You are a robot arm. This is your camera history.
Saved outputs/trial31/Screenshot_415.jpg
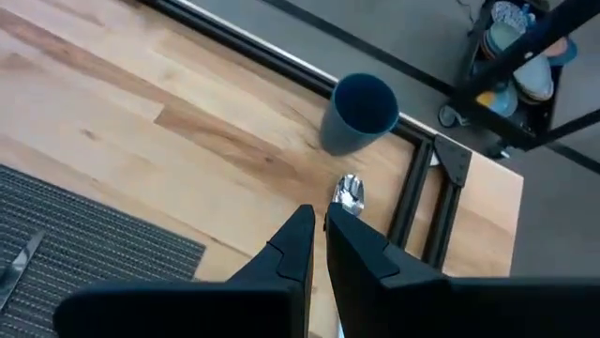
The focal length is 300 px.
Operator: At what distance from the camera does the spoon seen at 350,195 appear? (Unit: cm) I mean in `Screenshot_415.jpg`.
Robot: 41 cm.
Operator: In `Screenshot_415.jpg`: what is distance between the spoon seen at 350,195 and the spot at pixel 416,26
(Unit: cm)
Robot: 177 cm.
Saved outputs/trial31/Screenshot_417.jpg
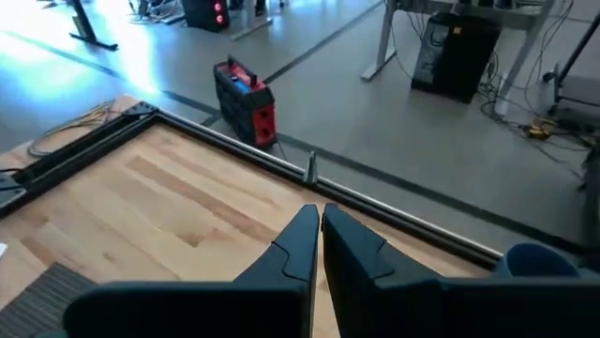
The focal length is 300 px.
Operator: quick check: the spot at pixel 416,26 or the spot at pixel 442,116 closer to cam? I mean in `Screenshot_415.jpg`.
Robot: The spot at pixel 442,116.
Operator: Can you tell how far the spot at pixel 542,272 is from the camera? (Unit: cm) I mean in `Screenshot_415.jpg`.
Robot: 144 cm.
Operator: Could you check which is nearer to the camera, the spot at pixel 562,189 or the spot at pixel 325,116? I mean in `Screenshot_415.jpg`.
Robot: The spot at pixel 325,116.
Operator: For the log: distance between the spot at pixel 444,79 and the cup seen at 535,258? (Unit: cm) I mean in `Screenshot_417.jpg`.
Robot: 239 cm.
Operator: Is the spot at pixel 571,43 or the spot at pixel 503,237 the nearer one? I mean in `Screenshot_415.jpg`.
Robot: The spot at pixel 503,237.
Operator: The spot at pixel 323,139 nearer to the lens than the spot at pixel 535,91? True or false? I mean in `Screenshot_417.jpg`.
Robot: True.
